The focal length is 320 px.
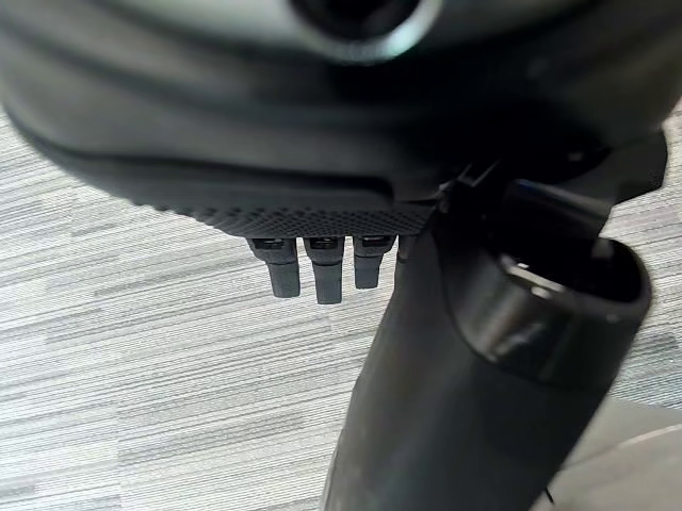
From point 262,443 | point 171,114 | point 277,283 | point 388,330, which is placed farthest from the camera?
point 262,443

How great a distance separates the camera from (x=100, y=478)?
61.2 cm

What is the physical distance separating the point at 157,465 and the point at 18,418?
31.9 centimetres

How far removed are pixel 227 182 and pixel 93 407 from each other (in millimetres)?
792

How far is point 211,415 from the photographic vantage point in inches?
23.62

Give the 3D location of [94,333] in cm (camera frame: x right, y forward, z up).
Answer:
(-51.2, 63.7, -12.7)

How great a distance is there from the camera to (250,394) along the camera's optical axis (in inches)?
23.46

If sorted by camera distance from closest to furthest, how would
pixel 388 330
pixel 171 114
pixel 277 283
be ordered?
1. pixel 171 114
2. pixel 388 330
3. pixel 277 283

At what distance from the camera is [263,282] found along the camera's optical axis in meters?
0.608

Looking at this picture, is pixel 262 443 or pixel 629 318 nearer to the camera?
pixel 629 318

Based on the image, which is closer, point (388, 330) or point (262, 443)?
point (388, 330)

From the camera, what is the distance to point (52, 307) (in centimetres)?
65.2

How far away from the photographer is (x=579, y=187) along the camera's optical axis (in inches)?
2.38

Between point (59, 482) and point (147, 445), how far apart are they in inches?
8.21

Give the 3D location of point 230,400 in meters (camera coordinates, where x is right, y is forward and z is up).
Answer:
(-0.231, 0.599, -0.243)

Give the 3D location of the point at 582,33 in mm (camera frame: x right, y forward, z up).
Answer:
(30, 43, 31)

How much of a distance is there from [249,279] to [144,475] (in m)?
0.413

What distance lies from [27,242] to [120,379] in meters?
0.359

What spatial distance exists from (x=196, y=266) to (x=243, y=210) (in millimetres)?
614

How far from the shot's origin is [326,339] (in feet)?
1.932

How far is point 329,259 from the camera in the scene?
0.457 feet

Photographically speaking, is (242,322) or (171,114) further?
(242,322)

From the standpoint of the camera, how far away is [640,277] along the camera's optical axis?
0.060 metres
